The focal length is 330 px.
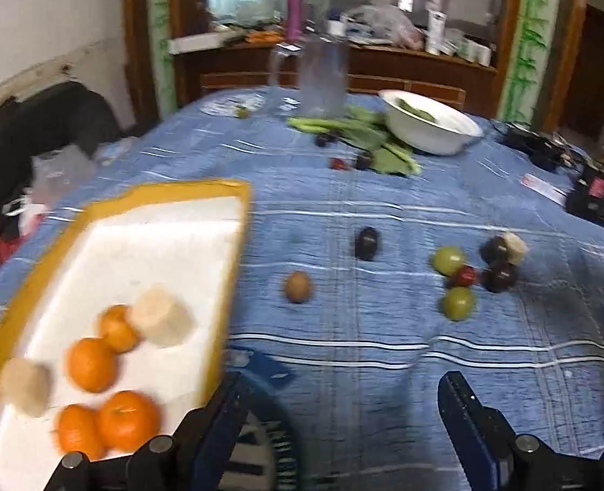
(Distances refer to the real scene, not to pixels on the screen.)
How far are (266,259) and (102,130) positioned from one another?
1.218m

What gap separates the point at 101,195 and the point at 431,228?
372mm

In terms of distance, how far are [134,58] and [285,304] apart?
4.903 feet

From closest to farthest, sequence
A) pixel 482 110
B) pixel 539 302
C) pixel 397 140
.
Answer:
pixel 539 302
pixel 397 140
pixel 482 110

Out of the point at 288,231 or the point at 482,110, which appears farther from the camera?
the point at 482,110

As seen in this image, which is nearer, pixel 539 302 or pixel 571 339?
pixel 571 339

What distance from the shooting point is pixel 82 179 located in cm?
62.8

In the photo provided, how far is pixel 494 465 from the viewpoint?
0.055 metres

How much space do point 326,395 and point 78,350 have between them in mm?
156

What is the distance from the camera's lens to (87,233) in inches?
11.48

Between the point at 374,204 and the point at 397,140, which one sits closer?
the point at 374,204

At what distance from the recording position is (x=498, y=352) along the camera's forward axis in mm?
190

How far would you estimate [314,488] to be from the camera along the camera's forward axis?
13.3 centimetres

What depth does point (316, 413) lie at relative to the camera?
0.550 feet

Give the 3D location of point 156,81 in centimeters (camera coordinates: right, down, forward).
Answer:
(-70.9, -79.7, 134.9)

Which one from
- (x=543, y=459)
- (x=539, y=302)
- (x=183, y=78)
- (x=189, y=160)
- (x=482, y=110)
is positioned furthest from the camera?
(x=183, y=78)

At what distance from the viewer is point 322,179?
358mm

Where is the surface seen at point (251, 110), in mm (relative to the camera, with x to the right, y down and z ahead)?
(-96, -247, 567)

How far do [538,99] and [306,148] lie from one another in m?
1.187

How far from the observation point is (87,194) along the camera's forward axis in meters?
0.354

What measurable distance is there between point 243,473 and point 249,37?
127.0 centimetres

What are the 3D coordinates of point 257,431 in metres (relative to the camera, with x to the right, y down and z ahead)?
(-0.027, 0.099, 0.159)

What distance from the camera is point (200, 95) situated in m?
1.223
